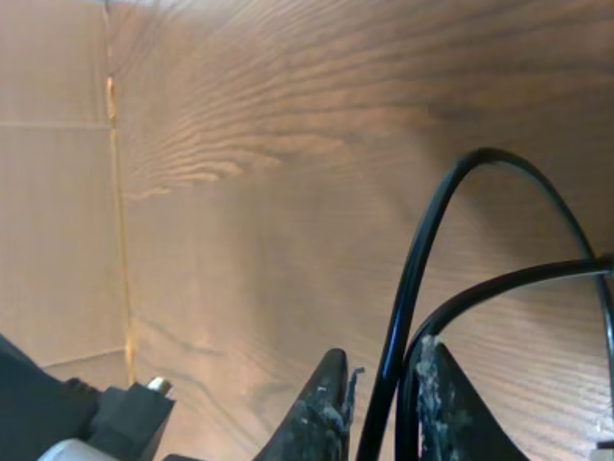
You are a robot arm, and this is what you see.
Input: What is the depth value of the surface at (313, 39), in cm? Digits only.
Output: 34.9
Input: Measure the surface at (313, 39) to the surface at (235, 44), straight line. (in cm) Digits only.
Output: 13.6
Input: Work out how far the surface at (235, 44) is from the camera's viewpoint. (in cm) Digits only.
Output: 46.1
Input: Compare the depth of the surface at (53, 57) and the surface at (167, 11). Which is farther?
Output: surface at (53, 57)
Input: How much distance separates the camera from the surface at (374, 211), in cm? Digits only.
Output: 30.8
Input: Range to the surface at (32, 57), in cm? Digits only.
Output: 86.3
